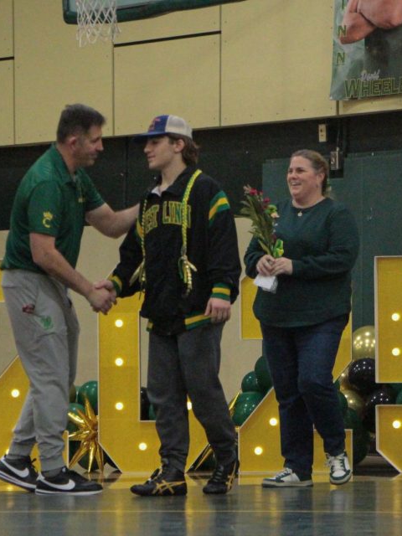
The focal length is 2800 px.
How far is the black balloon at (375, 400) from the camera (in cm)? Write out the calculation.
Edge pixels: (394, 386), (364, 428)
Real size ~ 32.1 cm
Size in pixels = sqrt((394 - 364)**2 + (428 - 386)**2) = 52 px
Distance from the camera = focal length * real size / size in pixels = 2800 * 32.1 / 52 = 1728.5 cm
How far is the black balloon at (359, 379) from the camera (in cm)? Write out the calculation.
Edge pixels: (362, 358), (362, 396)
Real size ~ 24.1 cm
Size in pixels = 396 - 358 = 38 px
Distance from the camera = focal length * real size / size in pixels = 2800 * 24.1 / 38 = 1775.8 cm
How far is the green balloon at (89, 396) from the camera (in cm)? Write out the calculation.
Edge pixels: (95, 380), (95, 412)
Real size ~ 21.9 cm
Size in pixels = 412 - 380 = 32 px
Distance from the camera = focal length * real size / size in pixels = 2800 * 21.9 / 32 = 1916.2 cm
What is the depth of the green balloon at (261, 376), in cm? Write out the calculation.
Edge pixels: (258, 357), (267, 391)
Real size ~ 22.9 cm
Size in pixels = sqrt((267 - 258)**2 + (391 - 357)**2) = 35 px
Distance from the camera = focal length * real size / size in pixels = 2800 * 22.9 / 35 = 1832.0 cm
